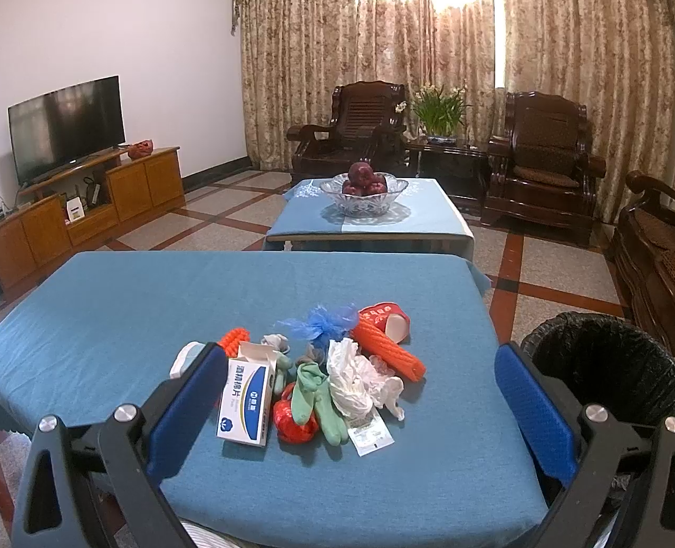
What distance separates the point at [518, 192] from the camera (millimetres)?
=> around 1829 millimetres
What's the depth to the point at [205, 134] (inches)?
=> around 131.2 inches
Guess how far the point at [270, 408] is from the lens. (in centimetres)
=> around 39.6 centimetres
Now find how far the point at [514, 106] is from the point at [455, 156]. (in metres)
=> around 0.744 metres
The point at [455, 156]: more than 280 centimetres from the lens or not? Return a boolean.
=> false
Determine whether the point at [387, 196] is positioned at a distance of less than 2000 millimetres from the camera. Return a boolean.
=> true
